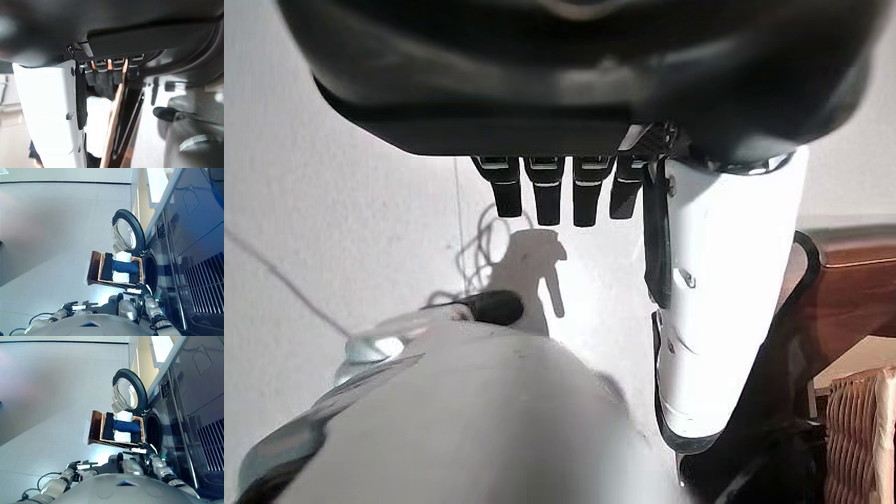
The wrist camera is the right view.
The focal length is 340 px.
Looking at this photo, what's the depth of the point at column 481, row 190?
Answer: Close to 0.639m.
